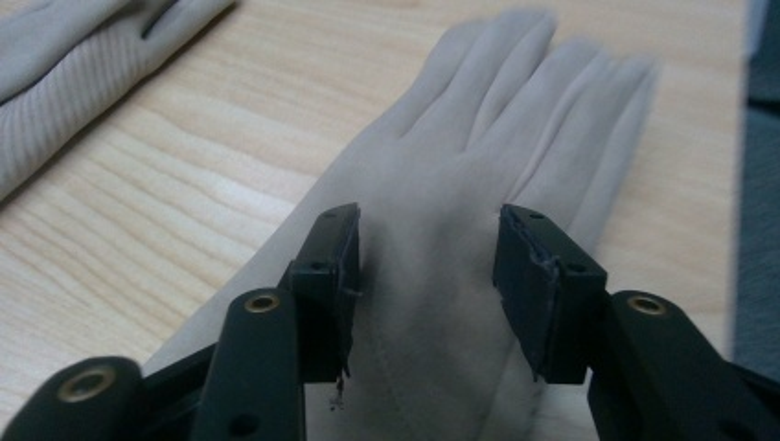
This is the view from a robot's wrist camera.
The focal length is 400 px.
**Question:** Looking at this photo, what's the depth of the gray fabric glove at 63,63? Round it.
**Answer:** About 6 inches

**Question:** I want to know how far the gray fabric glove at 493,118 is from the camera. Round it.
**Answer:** About 6 inches

